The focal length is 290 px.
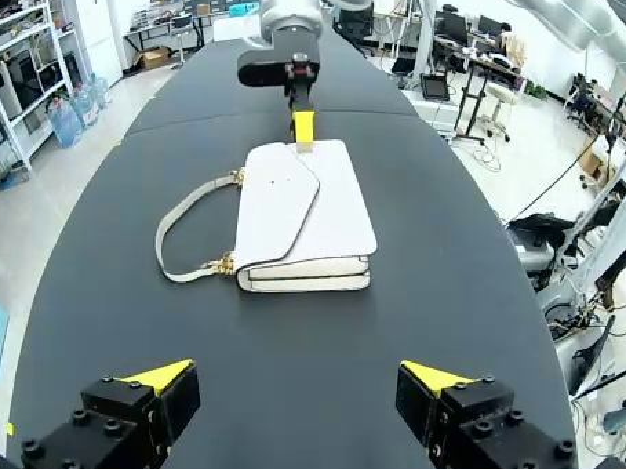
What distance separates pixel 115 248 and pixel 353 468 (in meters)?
0.376

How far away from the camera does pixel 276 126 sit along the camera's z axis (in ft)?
1.745

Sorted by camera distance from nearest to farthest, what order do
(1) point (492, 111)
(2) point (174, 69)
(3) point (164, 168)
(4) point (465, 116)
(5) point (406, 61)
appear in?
(3) point (164, 168)
(5) point (406, 61)
(4) point (465, 116)
(1) point (492, 111)
(2) point (174, 69)

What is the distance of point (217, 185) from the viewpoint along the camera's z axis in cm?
40.2

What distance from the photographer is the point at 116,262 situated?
31.0 cm

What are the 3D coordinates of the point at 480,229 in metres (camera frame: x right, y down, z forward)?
(0.244, -0.013, 0.375)

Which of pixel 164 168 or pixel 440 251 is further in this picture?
pixel 164 168

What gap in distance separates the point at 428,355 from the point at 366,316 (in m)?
0.076

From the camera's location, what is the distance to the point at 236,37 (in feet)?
4.117

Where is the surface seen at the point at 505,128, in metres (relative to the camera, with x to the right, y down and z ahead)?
(1.978, -1.137, 2.393)

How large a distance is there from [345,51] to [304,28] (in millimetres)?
785

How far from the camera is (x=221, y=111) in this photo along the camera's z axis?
1.916ft

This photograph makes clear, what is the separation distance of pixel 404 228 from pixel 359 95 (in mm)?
446

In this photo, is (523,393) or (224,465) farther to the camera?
(523,393)

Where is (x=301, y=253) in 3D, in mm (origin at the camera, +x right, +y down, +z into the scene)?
(-10, 16, 255)

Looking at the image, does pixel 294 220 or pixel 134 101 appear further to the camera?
pixel 134 101

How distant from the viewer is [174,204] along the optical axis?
381 millimetres

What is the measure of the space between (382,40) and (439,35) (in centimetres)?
234.5

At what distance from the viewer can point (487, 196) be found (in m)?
1.725

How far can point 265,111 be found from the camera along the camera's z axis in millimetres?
579

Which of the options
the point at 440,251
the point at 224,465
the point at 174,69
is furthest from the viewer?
the point at 174,69

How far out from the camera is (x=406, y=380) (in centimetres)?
9.4

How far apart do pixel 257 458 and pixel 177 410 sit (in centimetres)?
16.7
